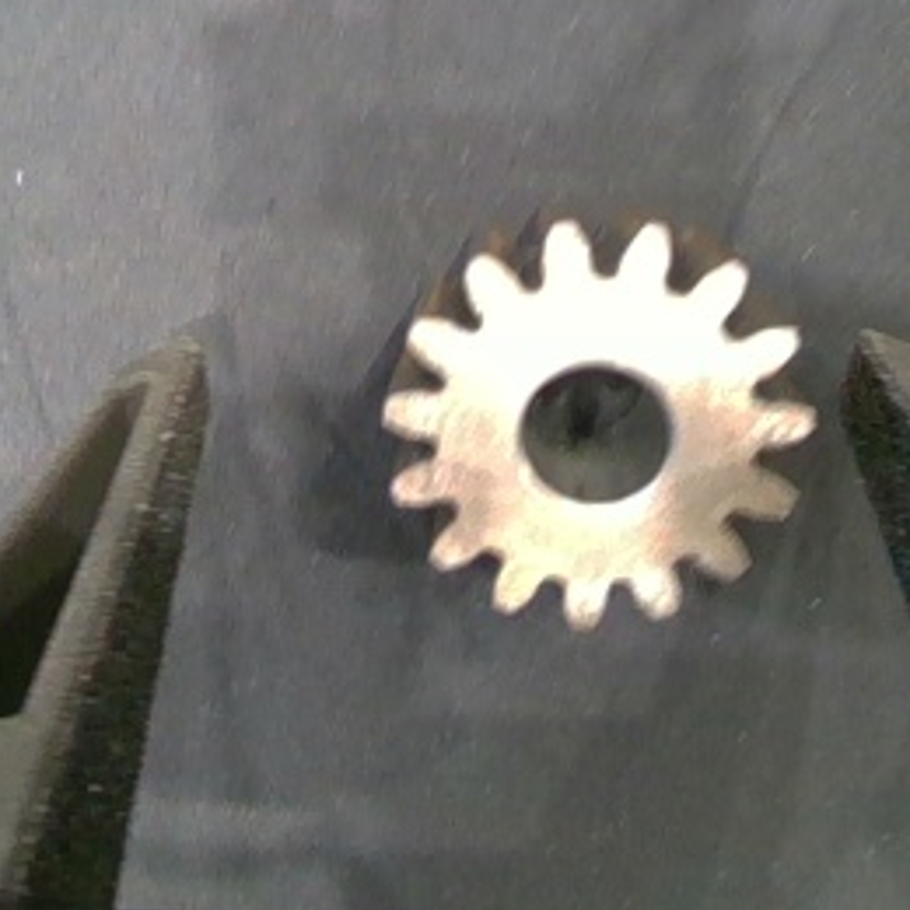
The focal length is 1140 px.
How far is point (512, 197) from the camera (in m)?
0.129
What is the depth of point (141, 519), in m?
0.096
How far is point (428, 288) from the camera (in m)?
0.134
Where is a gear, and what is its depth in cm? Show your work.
Pixel: (610, 327)
Edges: (386, 425), (813, 425)
Apparent span = 813 - 386 = 427 px
Actual span ≈ 4.4 cm
Depth = focal length × actual span / apparent span = 1140 × 4.4 / 427 = 11.7 cm
